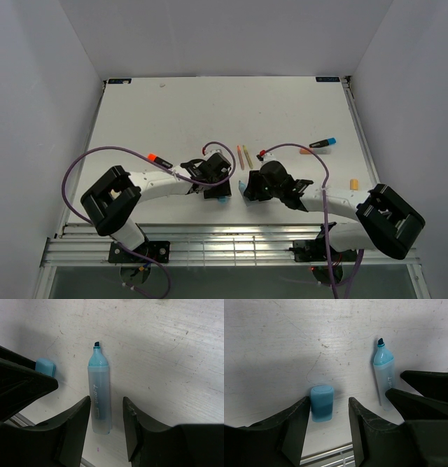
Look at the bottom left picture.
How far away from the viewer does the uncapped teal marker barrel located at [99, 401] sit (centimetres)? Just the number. 14.7
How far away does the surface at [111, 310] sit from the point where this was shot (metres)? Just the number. 0.137
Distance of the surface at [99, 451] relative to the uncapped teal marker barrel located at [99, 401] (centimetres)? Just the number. 7.8
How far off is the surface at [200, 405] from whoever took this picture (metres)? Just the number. 0.121
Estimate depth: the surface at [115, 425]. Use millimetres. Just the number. 162
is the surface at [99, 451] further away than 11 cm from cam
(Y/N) Y
